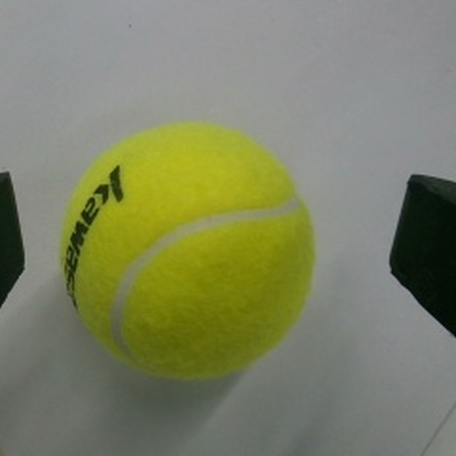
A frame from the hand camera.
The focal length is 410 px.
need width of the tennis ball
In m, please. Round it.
approximately 0.06 m
